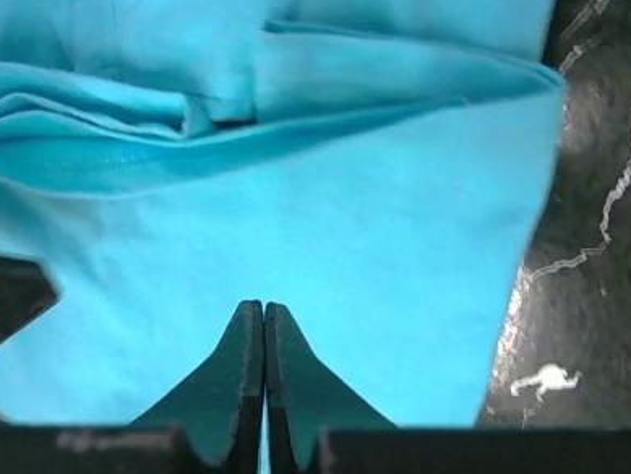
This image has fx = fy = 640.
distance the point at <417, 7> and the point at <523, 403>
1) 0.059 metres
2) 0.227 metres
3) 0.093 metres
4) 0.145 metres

4

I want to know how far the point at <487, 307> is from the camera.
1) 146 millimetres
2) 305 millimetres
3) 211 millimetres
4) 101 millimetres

3

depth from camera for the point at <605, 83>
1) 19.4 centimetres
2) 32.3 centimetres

1

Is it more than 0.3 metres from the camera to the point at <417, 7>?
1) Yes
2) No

2

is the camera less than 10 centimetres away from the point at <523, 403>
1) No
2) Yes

1

